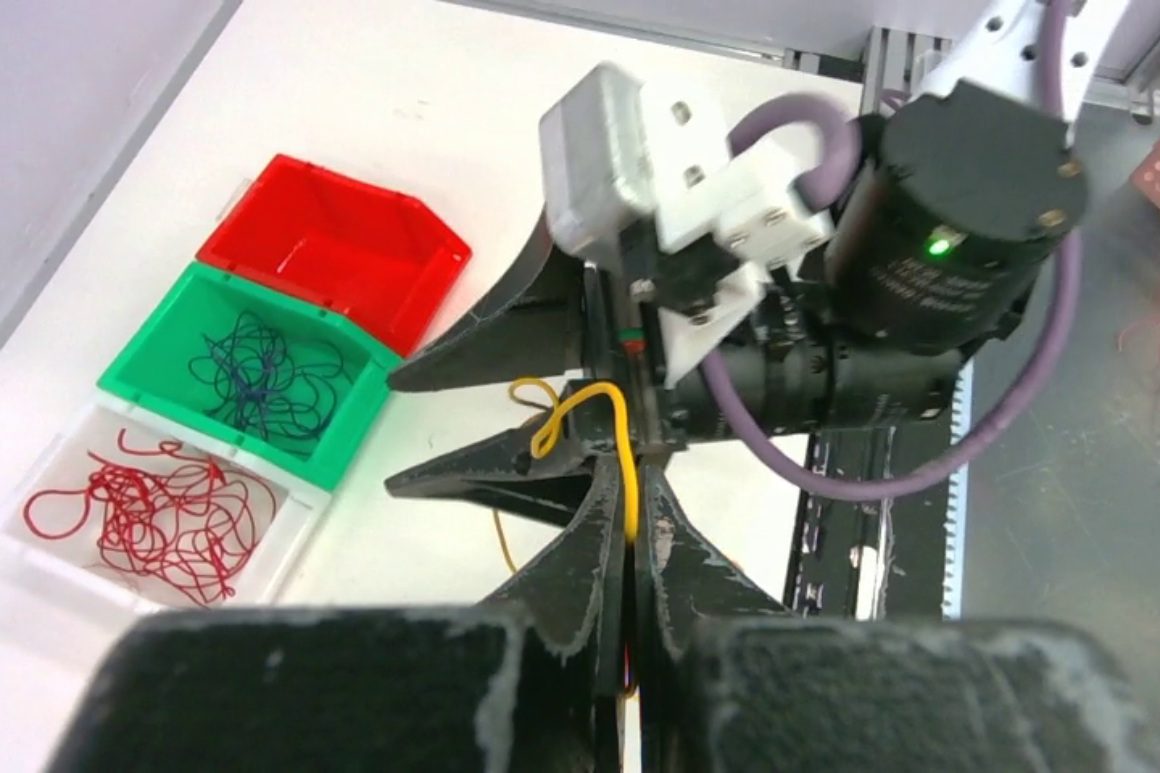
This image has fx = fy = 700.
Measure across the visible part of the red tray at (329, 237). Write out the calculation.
Actual size ≈ 18.4 cm
Edge pixels: (242, 198), (446, 295)
Apparent size = √((446 - 242)² + (295 - 198)²) = 226 px
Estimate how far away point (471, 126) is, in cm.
71.8
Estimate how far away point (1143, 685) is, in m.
0.518
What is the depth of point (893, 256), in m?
0.189
